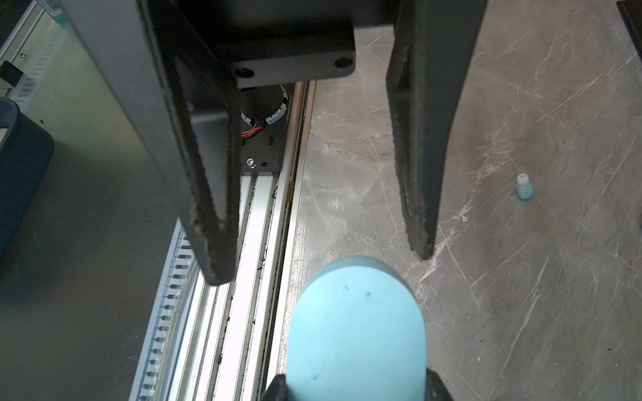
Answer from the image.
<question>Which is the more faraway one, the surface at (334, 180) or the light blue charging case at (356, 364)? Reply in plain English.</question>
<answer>That's the surface at (334, 180).</answer>
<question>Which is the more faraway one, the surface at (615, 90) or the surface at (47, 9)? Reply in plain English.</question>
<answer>That's the surface at (47, 9).</answer>
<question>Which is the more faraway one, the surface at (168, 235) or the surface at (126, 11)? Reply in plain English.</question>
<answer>That's the surface at (168, 235).</answer>
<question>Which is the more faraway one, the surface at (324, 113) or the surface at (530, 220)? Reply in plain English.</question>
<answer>That's the surface at (324, 113).</answer>
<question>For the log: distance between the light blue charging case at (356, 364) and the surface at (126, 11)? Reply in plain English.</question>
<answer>99 mm or so.</answer>
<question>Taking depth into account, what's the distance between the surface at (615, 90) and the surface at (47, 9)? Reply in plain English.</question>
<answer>Around 917 mm, point to point.</answer>
